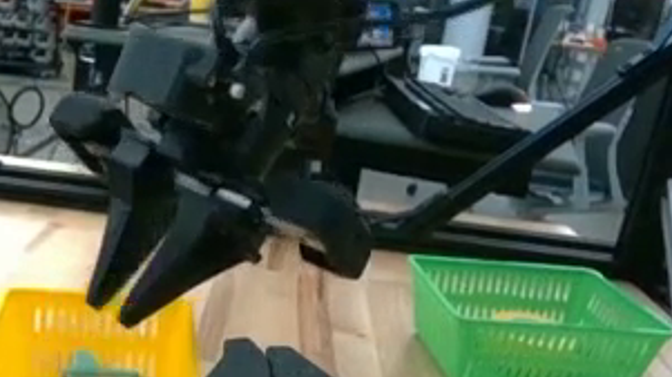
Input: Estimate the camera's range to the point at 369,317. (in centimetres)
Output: Approx. 61 centimetres.
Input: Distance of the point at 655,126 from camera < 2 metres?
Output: Yes.
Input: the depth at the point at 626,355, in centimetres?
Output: Approx. 53 centimetres.
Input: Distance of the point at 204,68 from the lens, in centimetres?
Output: Approx. 33 centimetres.
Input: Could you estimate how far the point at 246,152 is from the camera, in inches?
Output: Approx. 14 inches.
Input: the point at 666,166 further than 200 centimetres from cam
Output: No.
